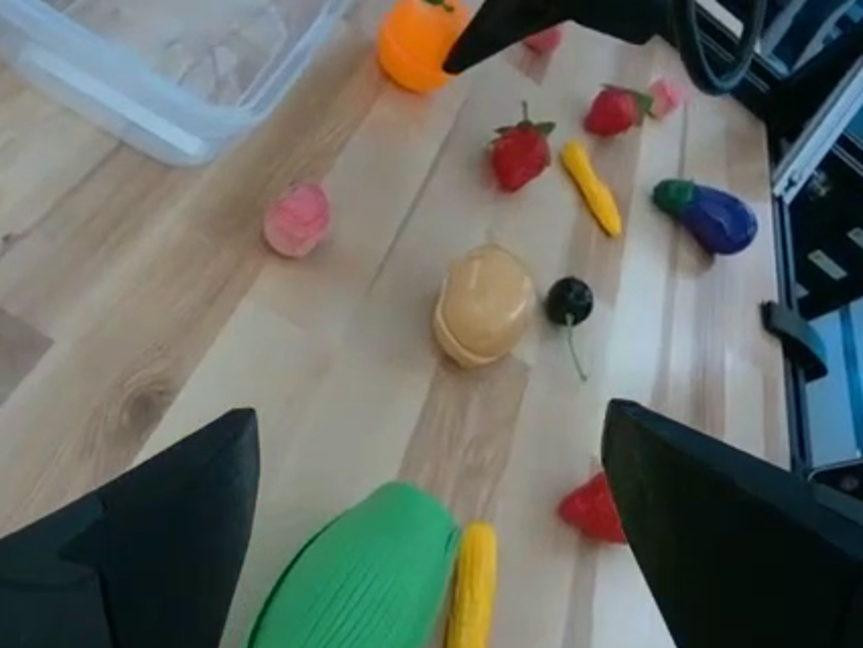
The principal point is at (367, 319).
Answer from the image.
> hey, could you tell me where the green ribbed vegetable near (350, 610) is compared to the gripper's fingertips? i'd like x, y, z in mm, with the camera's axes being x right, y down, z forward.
(-15, 63, 76)
